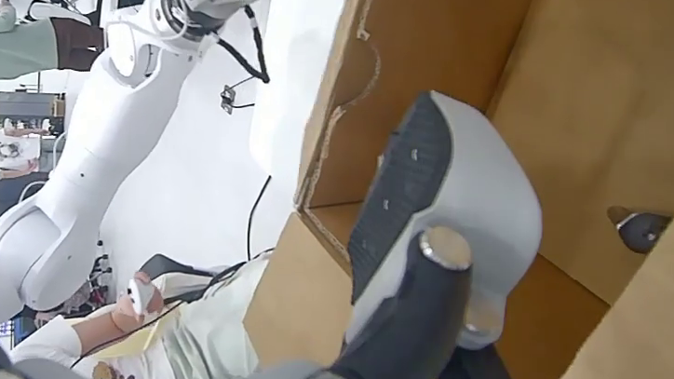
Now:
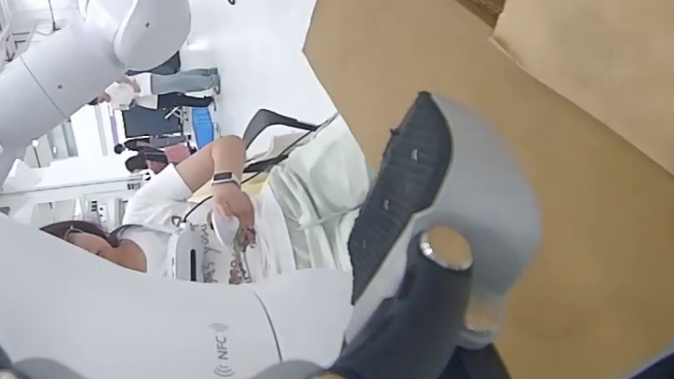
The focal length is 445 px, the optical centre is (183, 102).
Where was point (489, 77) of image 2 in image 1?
out of view
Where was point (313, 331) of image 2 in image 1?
out of view
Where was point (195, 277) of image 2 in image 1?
out of view
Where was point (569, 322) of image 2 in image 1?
out of view
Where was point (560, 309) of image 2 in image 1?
out of view
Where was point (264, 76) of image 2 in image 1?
[153, 185]
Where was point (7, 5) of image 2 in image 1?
out of view
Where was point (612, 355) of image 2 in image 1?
out of view
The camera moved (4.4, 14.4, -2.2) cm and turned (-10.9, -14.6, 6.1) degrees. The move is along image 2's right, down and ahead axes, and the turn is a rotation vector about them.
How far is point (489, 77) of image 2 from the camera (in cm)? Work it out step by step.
In image 1: out of view, so can't triangulate
Depth by eye ≈ 20.7 cm
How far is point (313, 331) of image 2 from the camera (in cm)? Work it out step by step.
In image 1: out of view, so can't triangulate
Depth by eye ≈ 32.2 cm
